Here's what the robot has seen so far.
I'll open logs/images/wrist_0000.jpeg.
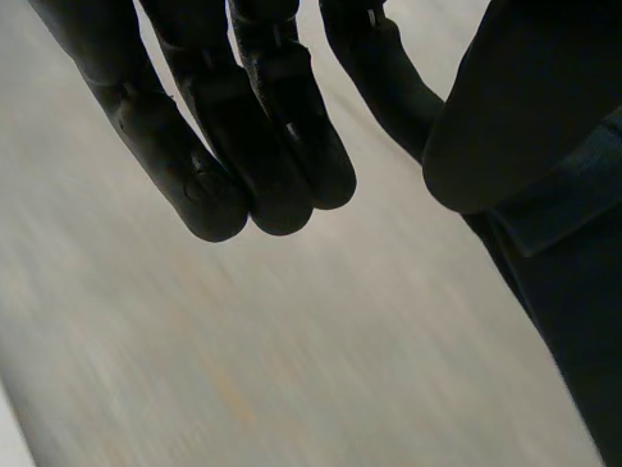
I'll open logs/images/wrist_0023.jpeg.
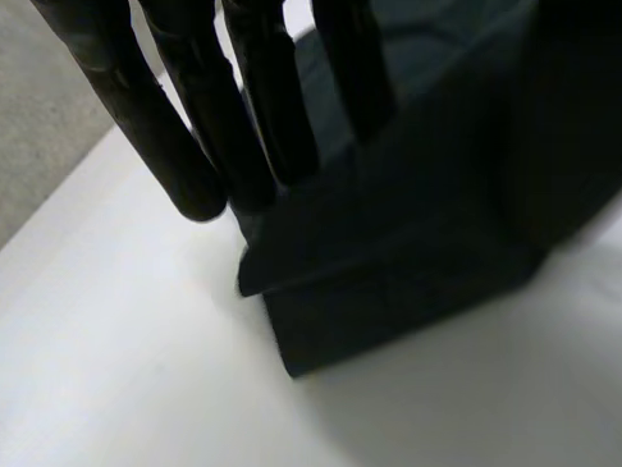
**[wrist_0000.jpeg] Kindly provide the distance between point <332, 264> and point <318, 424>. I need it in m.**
About 0.151 m

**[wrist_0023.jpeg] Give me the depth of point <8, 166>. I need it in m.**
About 0.494 m

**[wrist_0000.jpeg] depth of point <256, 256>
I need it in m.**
About 0.512 m

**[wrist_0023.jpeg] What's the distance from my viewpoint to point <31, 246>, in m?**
About 0.459 m

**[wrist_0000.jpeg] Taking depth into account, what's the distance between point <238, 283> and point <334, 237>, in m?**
About 0.107 m

